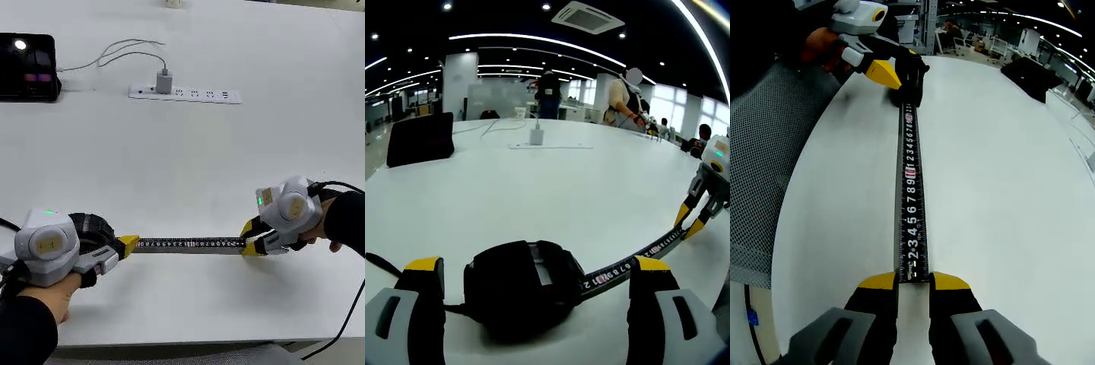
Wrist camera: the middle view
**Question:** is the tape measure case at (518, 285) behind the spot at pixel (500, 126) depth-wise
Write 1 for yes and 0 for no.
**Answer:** 0

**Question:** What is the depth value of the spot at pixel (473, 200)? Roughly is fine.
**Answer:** 25 cm

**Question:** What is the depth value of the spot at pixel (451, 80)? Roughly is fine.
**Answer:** 338 cm

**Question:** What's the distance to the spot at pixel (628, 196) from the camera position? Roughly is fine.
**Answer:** 32 cm

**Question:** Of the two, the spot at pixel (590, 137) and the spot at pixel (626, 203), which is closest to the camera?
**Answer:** the spot at pixel (626, 203)

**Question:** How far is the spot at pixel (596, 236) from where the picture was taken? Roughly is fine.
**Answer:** 22 cm

